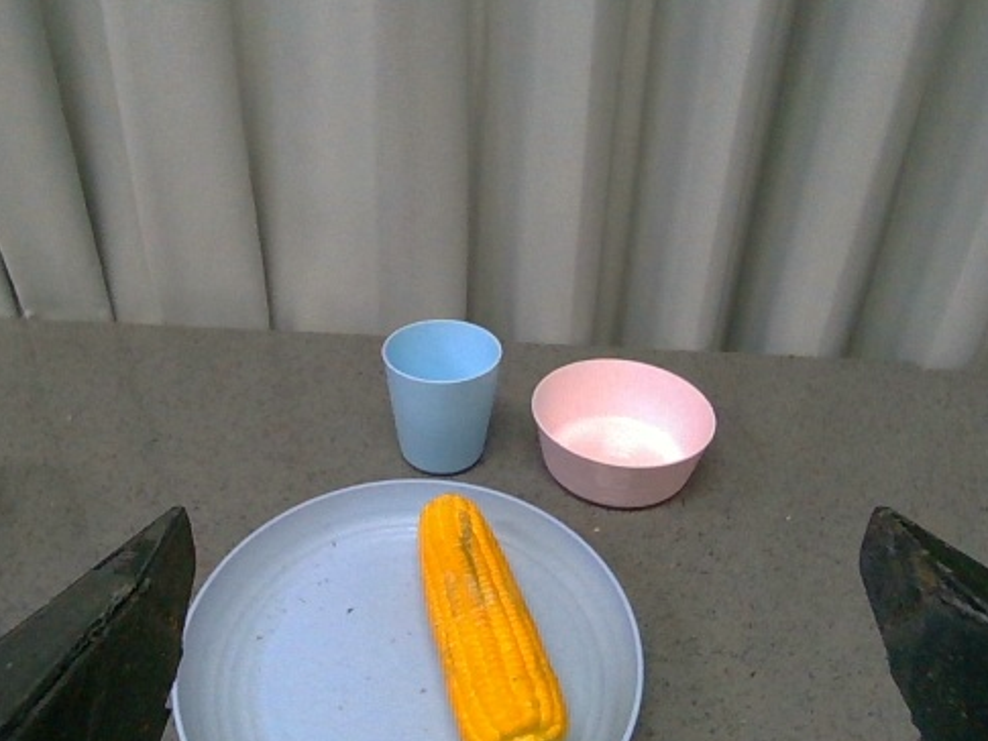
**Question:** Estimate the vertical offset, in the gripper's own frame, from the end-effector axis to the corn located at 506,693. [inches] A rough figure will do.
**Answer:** 9 in down

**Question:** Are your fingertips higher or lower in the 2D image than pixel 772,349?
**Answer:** lower

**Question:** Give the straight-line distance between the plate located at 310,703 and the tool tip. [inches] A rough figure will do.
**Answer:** 13 in

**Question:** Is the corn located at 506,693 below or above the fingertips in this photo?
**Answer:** below

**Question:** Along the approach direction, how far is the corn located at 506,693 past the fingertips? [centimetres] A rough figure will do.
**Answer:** 15 cm

